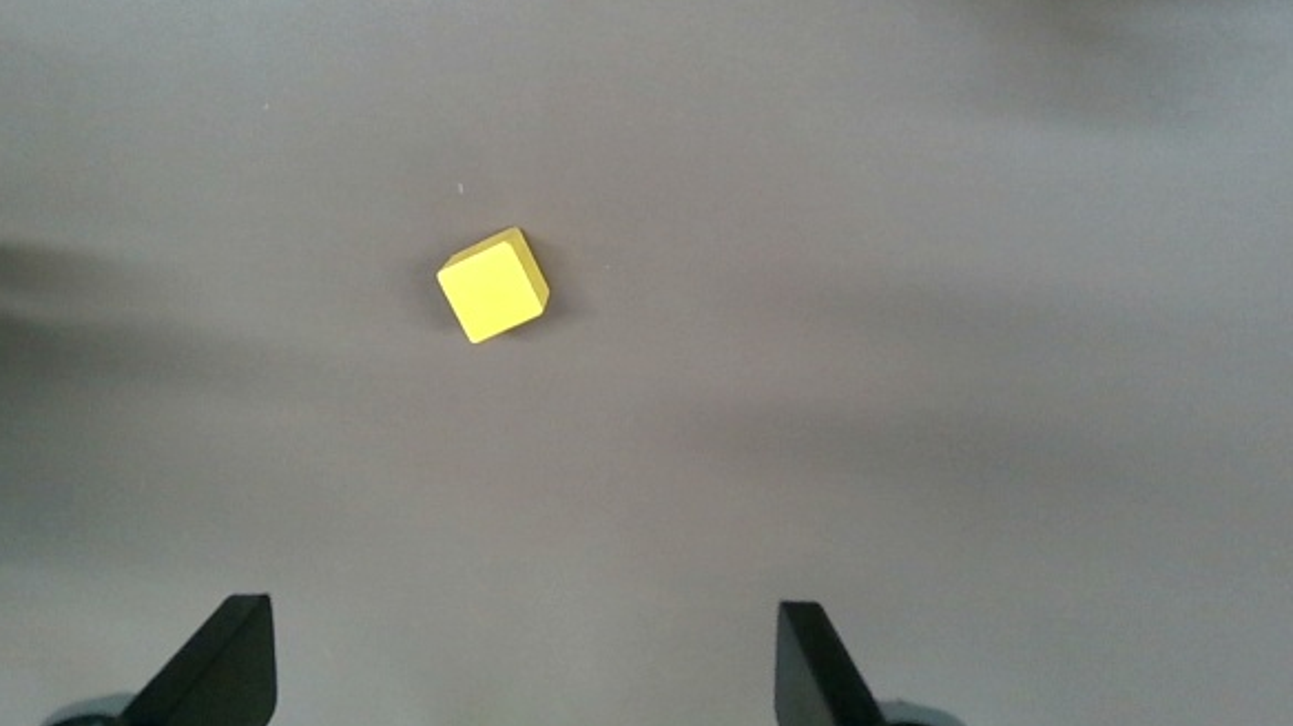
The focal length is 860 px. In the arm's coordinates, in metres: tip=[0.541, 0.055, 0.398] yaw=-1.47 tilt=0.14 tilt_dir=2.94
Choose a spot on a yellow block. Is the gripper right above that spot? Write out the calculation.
Yellow block: pixel (492, 284)
Going straight down, the gripper lands at: (593, 247)
Gap right in the image ≈ -0.059 m
Gap up in the image ≈ -0.012 m
Image right, in the arm's axes = (cos(yaw), sin(yaw)) = (cos(-1.47), sin(-1.47)) = (0.101, -0.995)
Image up, in the arm's axes = (-sin(yaw), cos(yaw)) = (0.995, 0.101)
Move = gap right × image right + gap up × image up = -0.059 × (0.101, -0.995) + (-0.012) × (0.995, 0.101) = (-0.018, 0.057) m
New position = tip + move = (0.541, 0.055) + (-0.018, 0.057) = (0.523, 0.112) m
Distance to move = √((-0.018)² + 0.057²) = 0.060 m
Lined up (within 0.02 m)? 0.060 ≥ 0.02, so no
